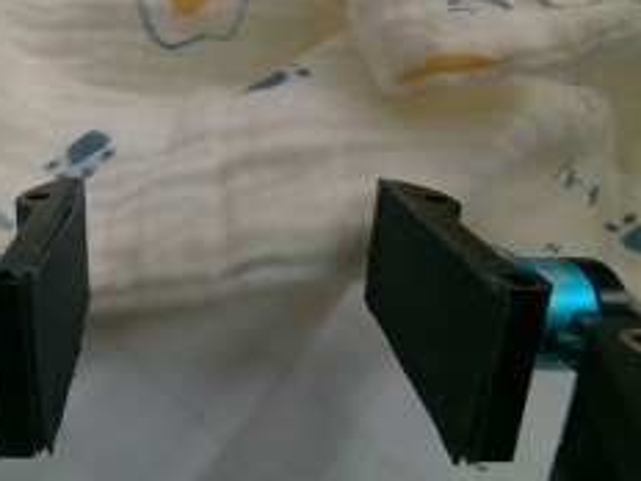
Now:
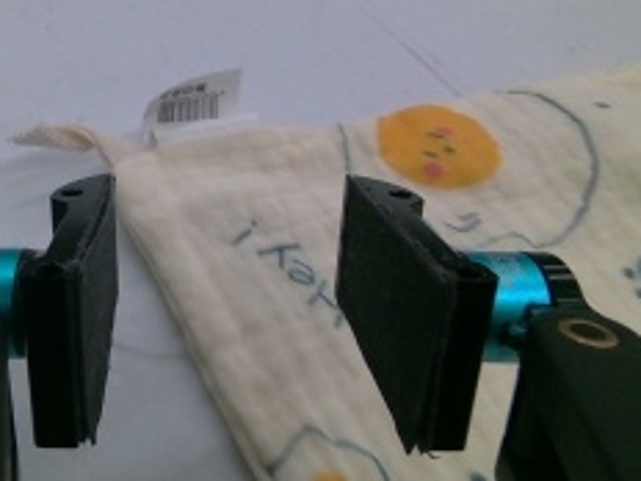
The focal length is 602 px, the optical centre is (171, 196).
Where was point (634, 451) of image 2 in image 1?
on the gripper
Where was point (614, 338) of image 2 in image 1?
on the gripper
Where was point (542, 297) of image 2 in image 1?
on the gripper
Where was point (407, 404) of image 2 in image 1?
on the gripper
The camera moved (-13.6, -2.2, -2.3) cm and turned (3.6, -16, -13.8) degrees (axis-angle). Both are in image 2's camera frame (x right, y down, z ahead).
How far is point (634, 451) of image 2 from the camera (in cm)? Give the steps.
In image 1: it moves with the camera, so can't triangulate
Depth by eye ≈ 5.2 cm
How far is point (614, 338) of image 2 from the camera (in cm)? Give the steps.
In image 1: it moves with the camera, so can't triangulate
Depth by eye ≈ 6.6 cm
